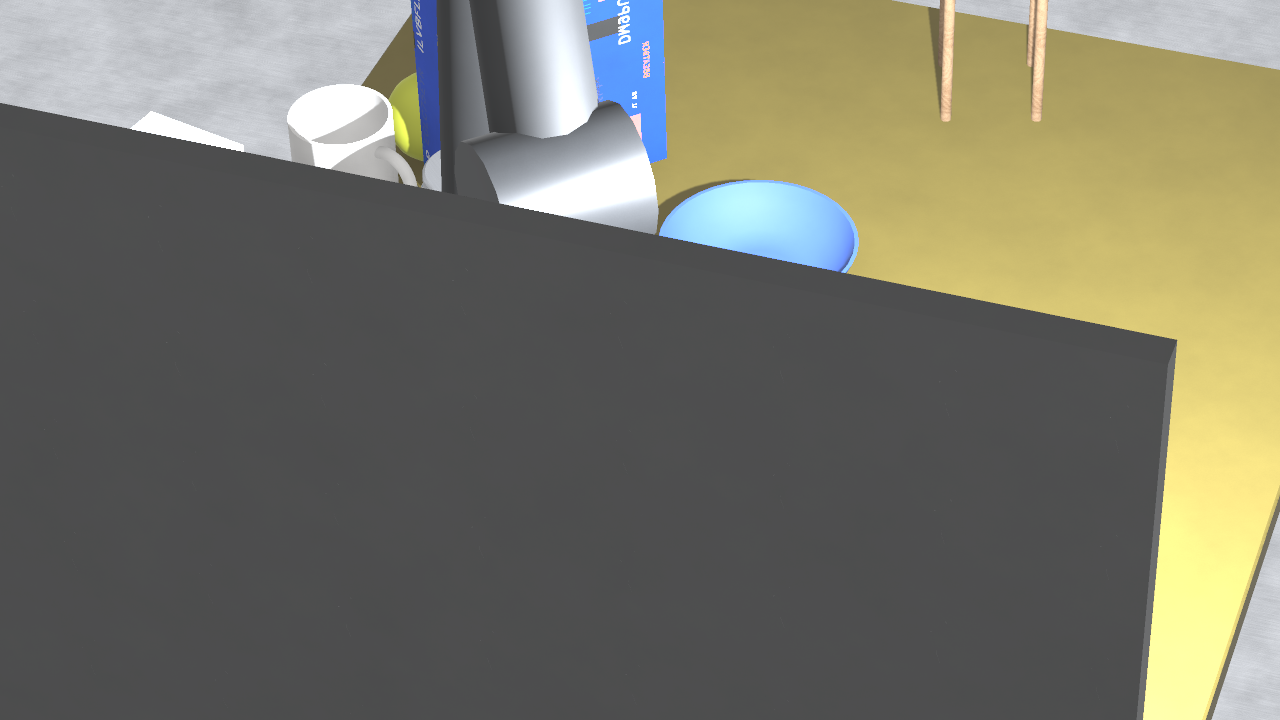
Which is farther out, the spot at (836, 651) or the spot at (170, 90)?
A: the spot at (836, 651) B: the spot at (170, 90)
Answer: B
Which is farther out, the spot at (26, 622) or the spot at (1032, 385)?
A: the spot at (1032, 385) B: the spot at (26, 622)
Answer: B
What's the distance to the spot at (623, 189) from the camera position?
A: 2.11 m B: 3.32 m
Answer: A
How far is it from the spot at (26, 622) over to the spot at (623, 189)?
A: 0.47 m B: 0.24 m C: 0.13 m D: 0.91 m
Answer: A
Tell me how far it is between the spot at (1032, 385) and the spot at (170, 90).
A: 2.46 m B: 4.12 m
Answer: A
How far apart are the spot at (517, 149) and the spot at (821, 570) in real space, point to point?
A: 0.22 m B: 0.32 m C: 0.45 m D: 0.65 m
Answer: B
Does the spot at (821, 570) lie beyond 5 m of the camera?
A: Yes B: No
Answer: B
